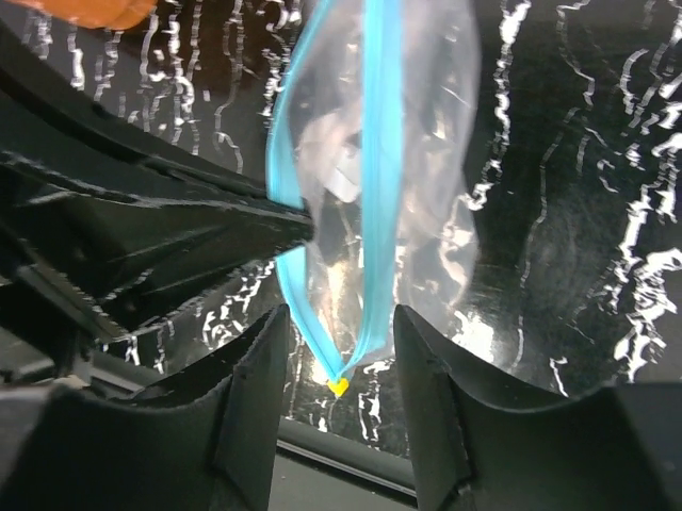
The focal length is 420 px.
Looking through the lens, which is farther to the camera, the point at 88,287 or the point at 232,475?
the point at 88,287

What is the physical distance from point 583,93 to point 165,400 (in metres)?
0.32

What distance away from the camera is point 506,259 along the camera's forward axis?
315 mm

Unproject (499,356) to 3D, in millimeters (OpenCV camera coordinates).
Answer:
(121, 75, 326)

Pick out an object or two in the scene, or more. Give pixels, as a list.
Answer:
- clear bag [426,137]
- light blue zipper [382,161]

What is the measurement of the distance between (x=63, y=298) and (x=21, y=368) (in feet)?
0.09

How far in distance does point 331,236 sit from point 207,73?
195 mm

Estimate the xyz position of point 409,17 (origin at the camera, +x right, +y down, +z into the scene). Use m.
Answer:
(0.049, -0.184, 0.313)

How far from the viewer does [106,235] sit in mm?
133

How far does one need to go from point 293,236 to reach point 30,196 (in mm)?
84

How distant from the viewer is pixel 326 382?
0.38 metres

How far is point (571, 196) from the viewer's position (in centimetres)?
29.5

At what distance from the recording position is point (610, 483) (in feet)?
0.12

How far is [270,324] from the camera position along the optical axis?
0.398 feet

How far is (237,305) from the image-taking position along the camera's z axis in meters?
0.40

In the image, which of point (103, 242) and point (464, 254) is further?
point (464, 254)

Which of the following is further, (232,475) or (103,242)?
(103,242)

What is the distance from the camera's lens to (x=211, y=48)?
0.38m
